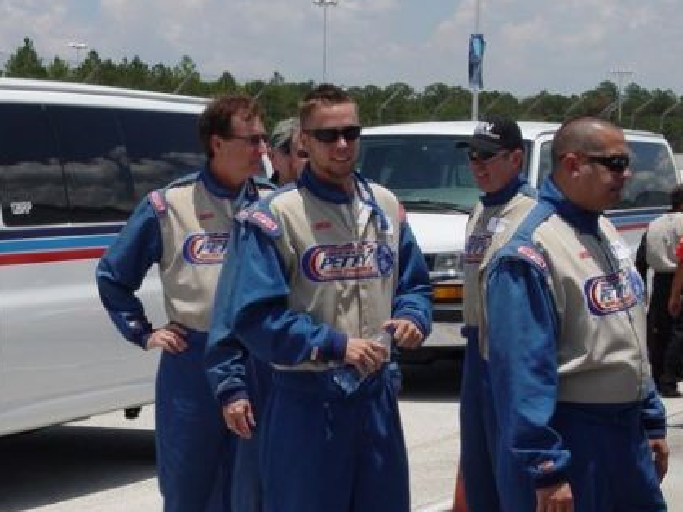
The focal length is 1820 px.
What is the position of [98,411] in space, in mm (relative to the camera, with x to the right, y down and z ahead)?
(-1340, 858, 9980)

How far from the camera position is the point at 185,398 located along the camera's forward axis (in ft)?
22.1

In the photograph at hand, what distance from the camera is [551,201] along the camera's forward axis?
16.6 feet

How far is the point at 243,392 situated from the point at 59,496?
15.1 feet

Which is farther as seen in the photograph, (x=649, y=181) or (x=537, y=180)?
(x=649, y=181)

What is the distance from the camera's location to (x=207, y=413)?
672cm

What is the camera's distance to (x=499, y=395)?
192 inches

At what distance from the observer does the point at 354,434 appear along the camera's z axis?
18.0 ft

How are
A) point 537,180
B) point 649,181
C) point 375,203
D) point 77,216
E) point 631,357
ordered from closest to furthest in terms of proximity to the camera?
1. point 631,357
2. point 375,203
3. point 77,216
4. point 537,180
5. point 649,181

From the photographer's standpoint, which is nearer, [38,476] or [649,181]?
[38,476]

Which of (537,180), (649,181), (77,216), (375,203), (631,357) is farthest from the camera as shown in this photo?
(649,181)

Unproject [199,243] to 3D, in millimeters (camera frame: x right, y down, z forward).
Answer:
(-545, -47, 6971)

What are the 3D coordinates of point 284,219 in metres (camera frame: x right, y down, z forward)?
(-0.18, -0.11, 5.61)

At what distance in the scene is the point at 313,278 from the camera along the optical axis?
560 centimetres

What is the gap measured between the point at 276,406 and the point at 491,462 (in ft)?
6.38

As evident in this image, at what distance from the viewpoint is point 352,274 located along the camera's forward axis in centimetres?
567

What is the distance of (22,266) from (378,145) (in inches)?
262

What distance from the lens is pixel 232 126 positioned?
679 cm

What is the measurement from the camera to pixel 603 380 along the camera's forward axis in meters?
4.91

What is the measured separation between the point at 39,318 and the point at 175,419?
2.75 metres

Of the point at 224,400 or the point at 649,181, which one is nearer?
the point at 224,400

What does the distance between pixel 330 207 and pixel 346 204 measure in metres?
0.07

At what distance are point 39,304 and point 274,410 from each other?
3992 mm
